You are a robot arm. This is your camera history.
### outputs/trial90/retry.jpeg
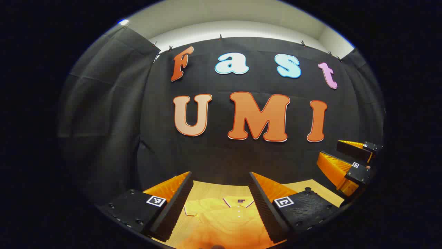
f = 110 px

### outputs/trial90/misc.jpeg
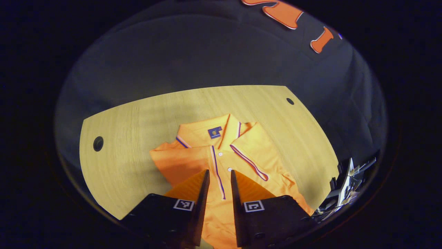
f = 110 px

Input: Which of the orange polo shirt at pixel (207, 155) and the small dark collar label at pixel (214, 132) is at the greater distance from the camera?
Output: The small dark collar label
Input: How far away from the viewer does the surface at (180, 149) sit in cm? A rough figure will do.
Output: 24 centimeters
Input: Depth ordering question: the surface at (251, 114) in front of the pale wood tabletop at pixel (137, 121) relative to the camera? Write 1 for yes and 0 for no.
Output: 0
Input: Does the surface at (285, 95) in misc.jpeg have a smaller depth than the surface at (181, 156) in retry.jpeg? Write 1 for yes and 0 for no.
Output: 1
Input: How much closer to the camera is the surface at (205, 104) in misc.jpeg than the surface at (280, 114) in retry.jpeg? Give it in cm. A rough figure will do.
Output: 26 centimeters
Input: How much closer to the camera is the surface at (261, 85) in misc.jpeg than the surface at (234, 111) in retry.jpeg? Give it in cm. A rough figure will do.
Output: 18 centimeters
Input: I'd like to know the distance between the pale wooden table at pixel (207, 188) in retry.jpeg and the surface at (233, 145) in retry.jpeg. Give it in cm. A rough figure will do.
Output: 37 centimeters
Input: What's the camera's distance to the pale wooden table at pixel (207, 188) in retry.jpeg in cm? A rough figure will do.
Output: 62 centimeters
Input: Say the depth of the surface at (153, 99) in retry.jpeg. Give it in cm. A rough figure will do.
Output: 76 centimeters
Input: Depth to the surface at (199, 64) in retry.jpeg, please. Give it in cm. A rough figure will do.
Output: 70 centimeters
